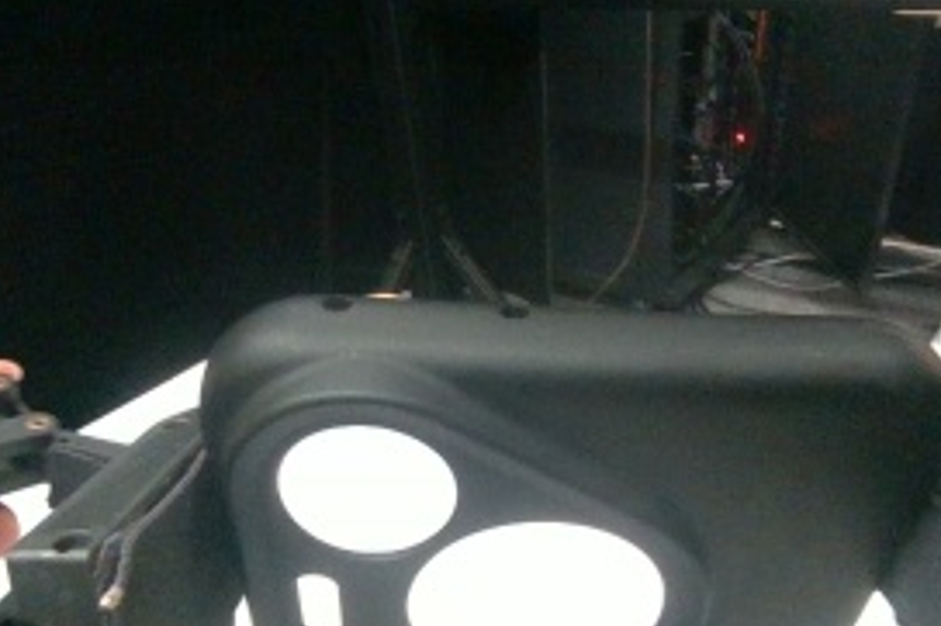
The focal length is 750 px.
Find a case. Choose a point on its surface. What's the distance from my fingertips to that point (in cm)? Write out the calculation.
Where the fingertips would meet: pixel (538, 456), depth ≈ 11.2 cm
Case: pixel (579, 558), depth ≈ 7.9 cm
Forward = object depth − fingertip depth = 7.9 − 11.2 = -3.3 cm
Right of the fingertips ≈ 0.2 cm
Down from the fingertips ≈ 0.8 cm
Total distance = √(forward² + right² + down²) = √((-3.3)² + 0.2² + 0.8²) = 3.4 cm
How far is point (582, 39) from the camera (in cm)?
132.9
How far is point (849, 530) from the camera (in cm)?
7.9
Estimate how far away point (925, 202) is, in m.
1.83
